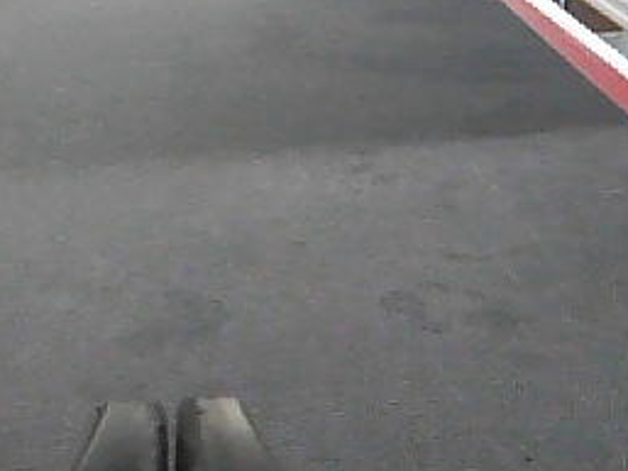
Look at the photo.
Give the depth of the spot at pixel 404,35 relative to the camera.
104.8 cm
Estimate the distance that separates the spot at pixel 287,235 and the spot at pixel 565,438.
22.2 cm
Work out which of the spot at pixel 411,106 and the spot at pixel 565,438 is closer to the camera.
the spot at pixel 565,438
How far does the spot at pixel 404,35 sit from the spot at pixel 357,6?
11.6 cm
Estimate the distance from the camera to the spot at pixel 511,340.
54.6 cm
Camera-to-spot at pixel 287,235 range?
65.5 cm
